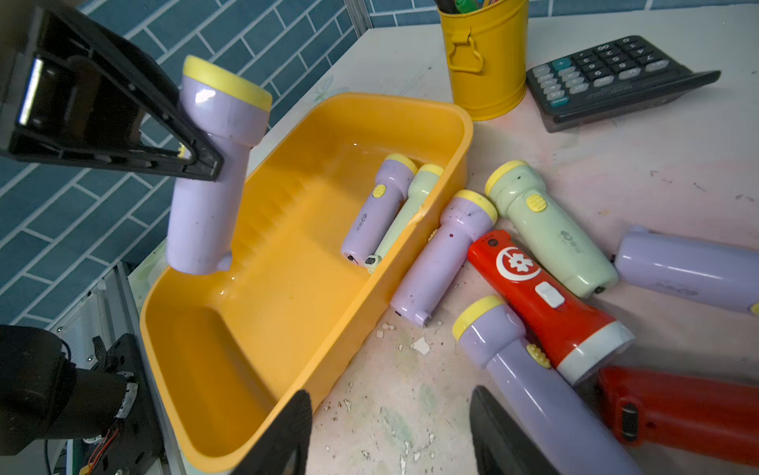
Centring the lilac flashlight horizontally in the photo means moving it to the right.
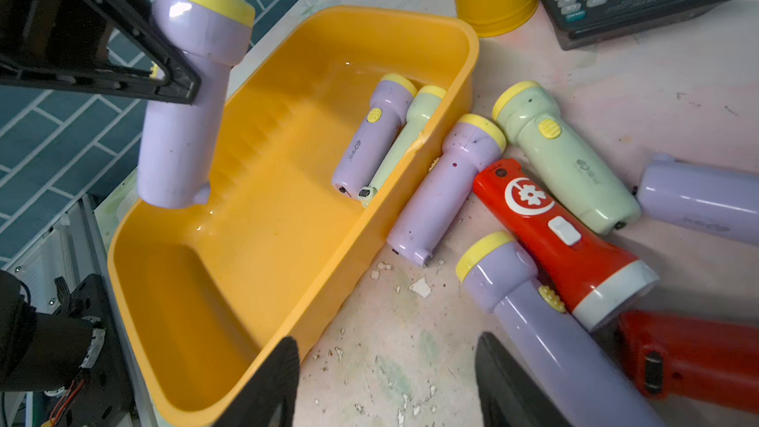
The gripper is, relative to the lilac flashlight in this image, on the right.
